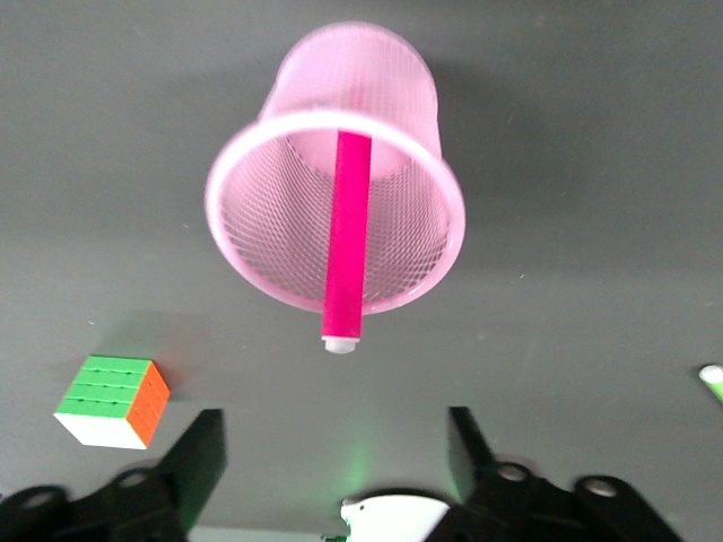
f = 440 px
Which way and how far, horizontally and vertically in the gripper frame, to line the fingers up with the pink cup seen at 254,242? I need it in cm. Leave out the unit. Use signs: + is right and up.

[-3.5, 7.4]

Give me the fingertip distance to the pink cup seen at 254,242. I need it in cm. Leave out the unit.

8.5

